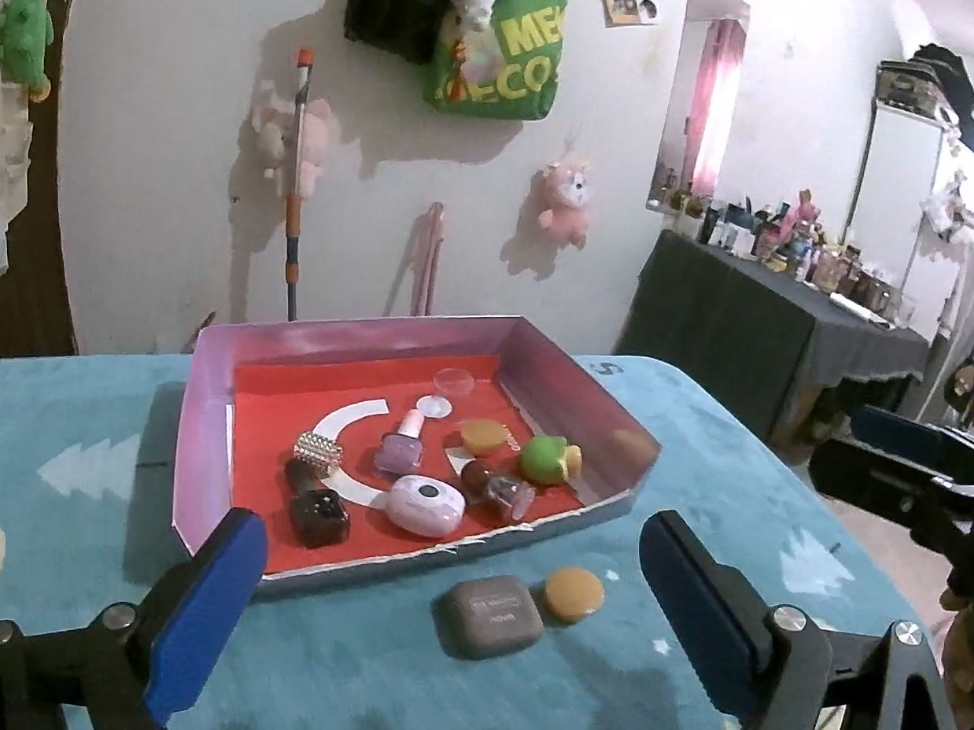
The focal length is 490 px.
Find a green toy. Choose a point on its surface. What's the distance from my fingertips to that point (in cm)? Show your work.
Where the fingertips would meet: at (449, 506), depth ≈ 13.1 cm
Green toy: at (548, 461), depth ≈ 35.7 cm
Ahead = object depth - fingertip depth = 35.7 - 13.1 = 22.6 cm
Right of the fingertips ≈ 7.4 cm
Down from the fingertips ≈ 2.6 cm
Straight-line distance = √(ahead² + right² + down²) = √(22.6² + 7.4² + 2.6²) = 23.9 cm
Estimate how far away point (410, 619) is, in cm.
25.6
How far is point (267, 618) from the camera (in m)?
0.238
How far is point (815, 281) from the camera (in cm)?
137.9
